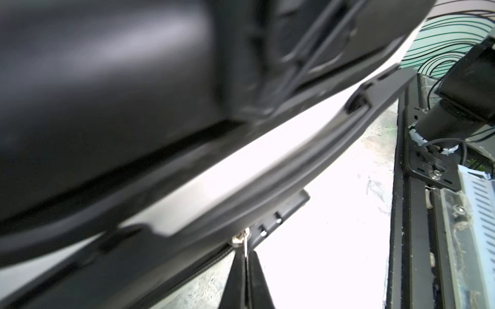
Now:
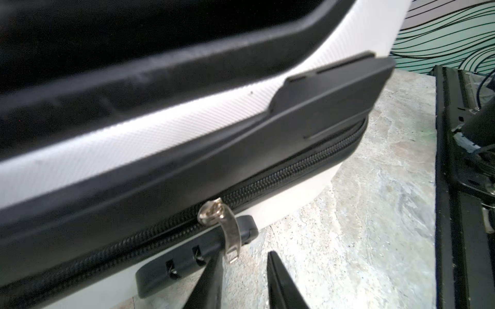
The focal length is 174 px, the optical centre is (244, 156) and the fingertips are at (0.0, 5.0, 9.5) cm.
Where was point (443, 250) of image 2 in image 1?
[396, 222]
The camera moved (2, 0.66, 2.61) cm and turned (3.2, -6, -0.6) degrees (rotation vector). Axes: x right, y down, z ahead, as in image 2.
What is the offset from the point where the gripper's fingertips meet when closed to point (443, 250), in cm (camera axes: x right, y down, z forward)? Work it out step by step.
Same point in image 1: (396, 222)
Lens distortion: small
Corrected for the turn = (396, 222) rotated by (-3.2, 6, 0.6) degrees = (435, 243)
Shift in x = 435 − 443 = -8 px, too small to triangulate
Depth by eye ≈ 17.2 cm
Right of the camera ≈ 19.8 cm
Down from the camera ≈ 8.8 cm
From the fingertips = (right, down, depth) − fingertips = (19.8, 8.8, 17.2) − (0.0, 5.0, 9.5) = (19.8, 3.8, 7.7) cm
Between the fingers? no
